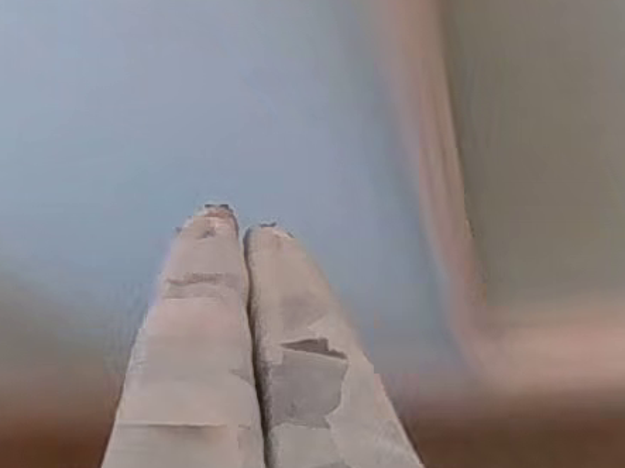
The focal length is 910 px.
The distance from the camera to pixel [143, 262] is 52.2 centimetres.
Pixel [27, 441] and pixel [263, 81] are 59.2 centimetres apart.
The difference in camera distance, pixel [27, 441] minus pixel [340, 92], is 45.8 centimetres.
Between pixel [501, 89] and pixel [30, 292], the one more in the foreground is pixel [501, 89].
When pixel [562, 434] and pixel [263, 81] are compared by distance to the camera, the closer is pixel [263, 81].
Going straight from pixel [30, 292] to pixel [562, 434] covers 45.0 centimetres.
